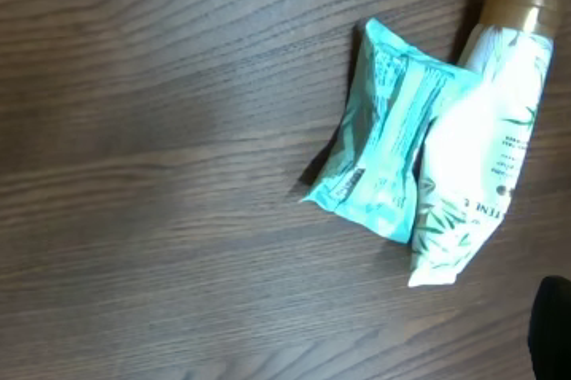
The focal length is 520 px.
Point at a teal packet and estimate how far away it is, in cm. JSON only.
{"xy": [404, 86], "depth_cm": 32.3}
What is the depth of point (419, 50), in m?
0.333
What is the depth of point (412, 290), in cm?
38.9
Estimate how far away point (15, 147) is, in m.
0.330
